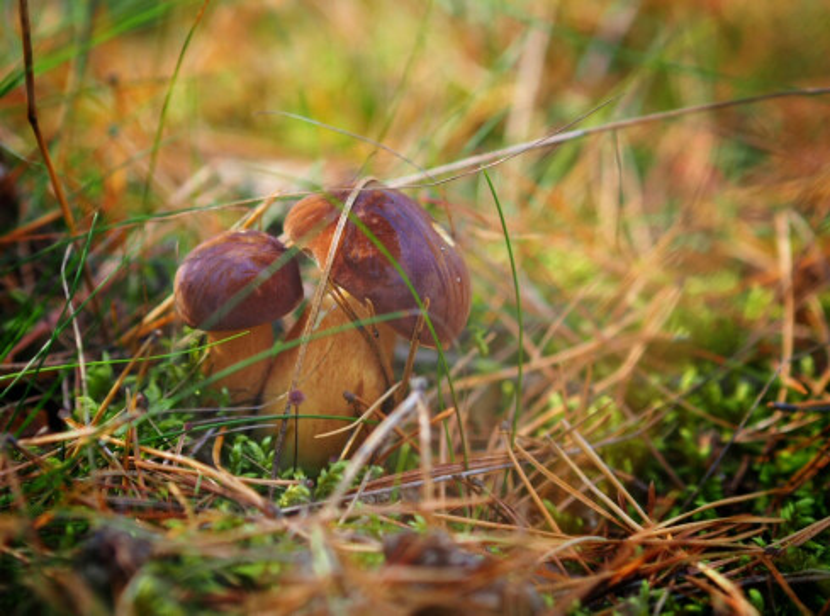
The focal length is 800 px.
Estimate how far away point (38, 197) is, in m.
0.28
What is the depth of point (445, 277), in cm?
20.9
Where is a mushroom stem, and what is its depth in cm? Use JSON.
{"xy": [326, 384], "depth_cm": 22.2}
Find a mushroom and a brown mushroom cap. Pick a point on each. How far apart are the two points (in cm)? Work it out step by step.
Mushroom: at (365, 299), depth ≈ 20.6 cm
Brown mushroom cap: at (377, 268), depth ≈ 20.3 cm
Gap across the image ≈ 0.8 cm
Depth gap = 20.6 - 20.3 = 0.3 cm
Total distance = √(gap across the image² + depth gap²) = √(0.8² + 0.3²) = 0.9 cm
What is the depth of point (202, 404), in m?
0.23
